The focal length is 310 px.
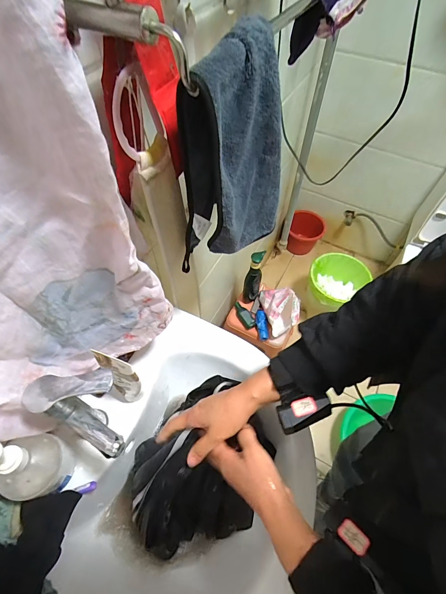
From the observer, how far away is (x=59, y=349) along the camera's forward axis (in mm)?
426

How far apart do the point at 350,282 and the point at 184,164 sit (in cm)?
118.2

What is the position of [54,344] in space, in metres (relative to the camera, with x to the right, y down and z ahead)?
(-0.226, 0.064, 0.414)

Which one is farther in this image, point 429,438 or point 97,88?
point 97,88

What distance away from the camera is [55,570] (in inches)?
17.89

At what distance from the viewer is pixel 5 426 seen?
37.1cm

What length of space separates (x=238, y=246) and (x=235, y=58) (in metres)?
0.245

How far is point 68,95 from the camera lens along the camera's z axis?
0.212 meters

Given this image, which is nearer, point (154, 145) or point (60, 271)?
point (60, 271)

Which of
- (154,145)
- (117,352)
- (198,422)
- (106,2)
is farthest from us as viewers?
(117,352)

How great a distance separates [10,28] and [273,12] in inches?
27.79

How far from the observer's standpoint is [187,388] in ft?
2.127

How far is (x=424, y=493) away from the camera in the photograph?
0.224 m

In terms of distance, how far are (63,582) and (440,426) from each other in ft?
1.797

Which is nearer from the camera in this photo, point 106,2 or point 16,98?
point 16,98

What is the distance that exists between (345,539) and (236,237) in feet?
1.240

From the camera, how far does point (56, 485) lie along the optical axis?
431mm

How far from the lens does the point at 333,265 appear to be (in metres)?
1.344

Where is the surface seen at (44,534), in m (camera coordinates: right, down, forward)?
(-0.242, 0.322, 0.418)

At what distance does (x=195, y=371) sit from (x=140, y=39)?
20.66 inches

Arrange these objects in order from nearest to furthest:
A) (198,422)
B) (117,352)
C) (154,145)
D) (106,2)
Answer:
(106,2), (154,145), (198,422), (117,352)

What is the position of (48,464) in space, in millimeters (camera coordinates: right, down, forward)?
(-234, 225, 414)

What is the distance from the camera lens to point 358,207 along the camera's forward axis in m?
1.533
